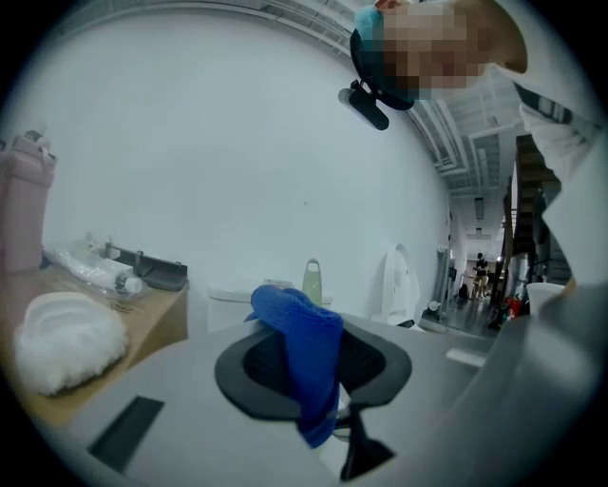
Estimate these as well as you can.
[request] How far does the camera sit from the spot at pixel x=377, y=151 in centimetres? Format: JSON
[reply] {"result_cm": 89}
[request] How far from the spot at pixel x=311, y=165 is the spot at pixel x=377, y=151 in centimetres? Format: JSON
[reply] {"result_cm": 64}
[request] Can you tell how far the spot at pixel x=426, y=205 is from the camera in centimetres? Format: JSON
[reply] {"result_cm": 134}
